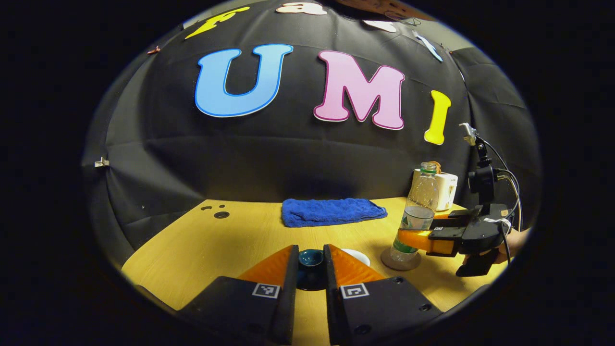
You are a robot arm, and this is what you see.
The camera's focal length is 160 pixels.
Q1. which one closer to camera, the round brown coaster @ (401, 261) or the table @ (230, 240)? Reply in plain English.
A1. the round brown coaster

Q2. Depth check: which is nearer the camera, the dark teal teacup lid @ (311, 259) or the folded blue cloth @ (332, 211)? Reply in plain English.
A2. The dark teal teacup lid.

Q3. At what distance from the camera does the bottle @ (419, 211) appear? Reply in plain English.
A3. Maybe 21cm.

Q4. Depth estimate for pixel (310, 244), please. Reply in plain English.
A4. Estimated at 33cm.

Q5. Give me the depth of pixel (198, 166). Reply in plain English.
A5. About 46cm from the camera.

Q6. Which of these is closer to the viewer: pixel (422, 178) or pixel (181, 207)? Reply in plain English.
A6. Pixel (422, 178), it seems.

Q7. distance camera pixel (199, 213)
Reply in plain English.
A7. Roughly 44cm.

